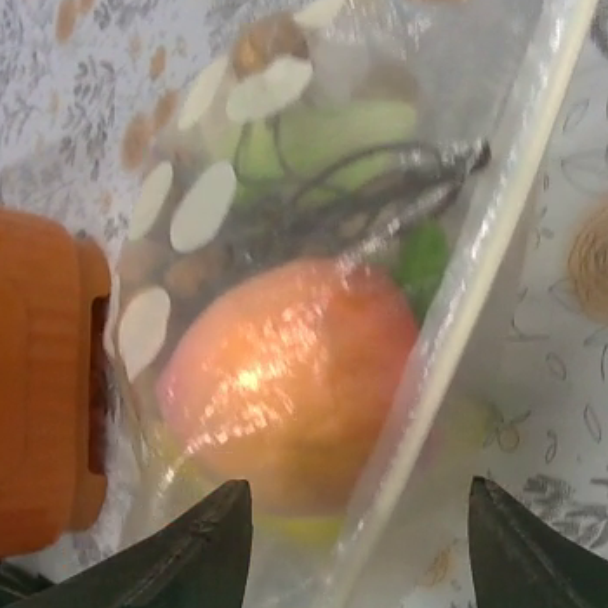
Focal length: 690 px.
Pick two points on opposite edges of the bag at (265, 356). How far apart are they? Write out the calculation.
True size ≈ 14.4 cm
Opposite edges: (111, 317), (488, 414)
Size in the image = √((488 - 111)² + (414 - 317)²) = 389 px
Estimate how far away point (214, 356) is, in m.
0.172
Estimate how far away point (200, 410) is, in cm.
17.4
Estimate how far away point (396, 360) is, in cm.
16.5
